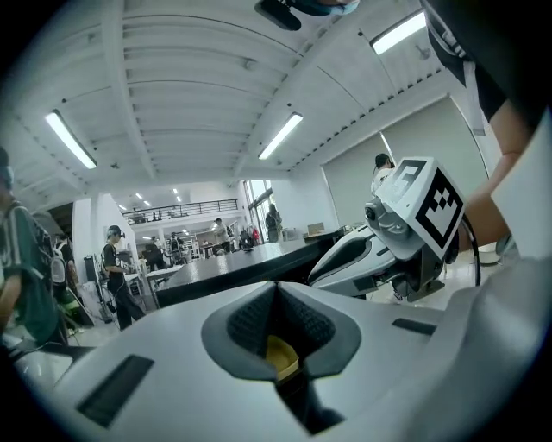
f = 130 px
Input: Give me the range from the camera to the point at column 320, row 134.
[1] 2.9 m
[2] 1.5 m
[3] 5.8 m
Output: 1
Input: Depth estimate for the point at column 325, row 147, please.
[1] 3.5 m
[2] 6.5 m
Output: 1
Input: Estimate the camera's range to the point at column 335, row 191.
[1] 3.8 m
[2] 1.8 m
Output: 1
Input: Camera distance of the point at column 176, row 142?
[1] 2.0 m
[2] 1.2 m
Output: 1
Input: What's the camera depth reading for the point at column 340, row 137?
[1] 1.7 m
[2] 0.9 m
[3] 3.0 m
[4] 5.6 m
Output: 3
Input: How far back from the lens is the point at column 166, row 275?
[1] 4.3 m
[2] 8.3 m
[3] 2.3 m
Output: 3
